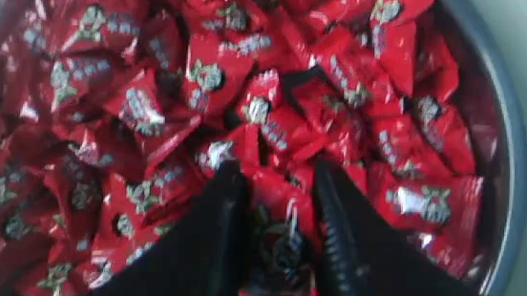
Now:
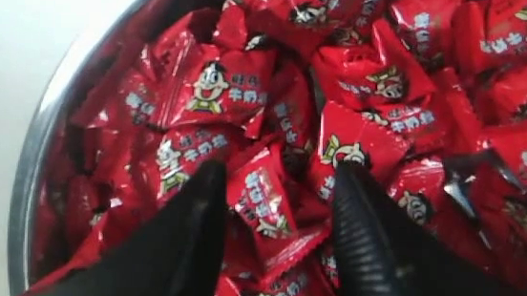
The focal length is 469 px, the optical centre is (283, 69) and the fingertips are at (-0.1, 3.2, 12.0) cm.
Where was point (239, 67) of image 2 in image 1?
[115, 7]
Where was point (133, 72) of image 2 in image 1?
[29, 13]
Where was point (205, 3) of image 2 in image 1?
out of view
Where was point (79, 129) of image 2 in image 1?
out of view
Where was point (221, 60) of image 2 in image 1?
[99, 2]
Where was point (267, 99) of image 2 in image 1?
[140, 32]
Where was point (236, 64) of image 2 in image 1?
[113, 5]
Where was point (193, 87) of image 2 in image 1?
[78, 24]
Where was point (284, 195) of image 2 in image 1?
[158, 104]
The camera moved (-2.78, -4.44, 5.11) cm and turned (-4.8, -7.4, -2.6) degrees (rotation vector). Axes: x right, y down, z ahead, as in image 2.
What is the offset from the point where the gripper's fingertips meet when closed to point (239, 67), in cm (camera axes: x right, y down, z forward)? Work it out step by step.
In image 1: (115, 7)
Lens distortion: small
Corrected for the turn = (115, 7) rotated by (4.8, 7.4, 2.6) degrees = (182, -37)
Disparity in y = -37 - 67 = -104 px
Pixels from centre = -37 - 69 = -106 px
Depth = (focal length * move down - pixels from centre * move ahead) / disparity = (469 * (-4.44) - (-106) * 5.11) / (-104) = (-2082.36 - (-541.66)) / (-104) = -1540.7 / (-104) = 14.8 cm
Right of the camera = (x - centre x) * depth / focal length = (239 - 283) * 14.8 / 469 = -1.4 cm
Down from the camera = (y - centre y) * depth / focal length = (67 - 69) * 14.8 / 469 = -0.1 cm
Offset = (right, down, depth) - fingertips = (-1.4, -0.1, 14.8) - (-0.1, 3.2, 12.0) = (-1.3, -3.3, 2.8) cm
Would closing now pinch that exact spot? no
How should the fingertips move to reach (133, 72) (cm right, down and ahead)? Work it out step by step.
In image 1: (29, 13)
Lens distortion: small
Corrected for the turn = (29, 13) rotated by (4.8, 7.4, 2.6) degrees = (103, -33)
Disparity in y = -33 - 72 = -105 px
Pixels from centre = -33 - 69 = -102 px
Depth = (focal length * move down - pixels from centre * move ahead) / disparity = (469 * (-4.44) - (-102) * 5.11) / (-105) = (-2082.36 - (-521.22)) / (-105) = -1561.14 / (-105) = 14.9 cm
Right of the camera = (x - centre x) * depth / focal length = (133 - 283) * 14.9 / 469 = -4.8 cm
Down from the camera = (y - centre y) * depth / focal length = (72 - 69) * 14.9 / 469 = 0.1 cm
Offset = (right, down, depth) - fingertips = (-4.8, 0.1, 14.9) - (-0.1, 3.2, 12.0) = (-4.7, -3.1, 2.9) cm
Would closing now pinch that exact spot? no
